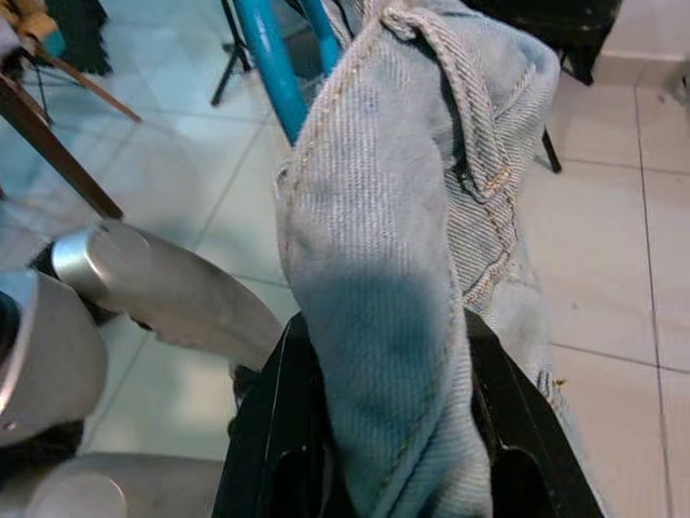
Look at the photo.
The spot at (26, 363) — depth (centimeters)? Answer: 25.7 centimeters
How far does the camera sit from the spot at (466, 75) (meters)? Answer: 0.087 meters
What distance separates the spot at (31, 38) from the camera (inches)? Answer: 38.6 inches
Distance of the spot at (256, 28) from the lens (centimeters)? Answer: 9.0 centimeters
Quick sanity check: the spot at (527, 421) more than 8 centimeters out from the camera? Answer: no
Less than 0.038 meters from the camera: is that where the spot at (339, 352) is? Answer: no
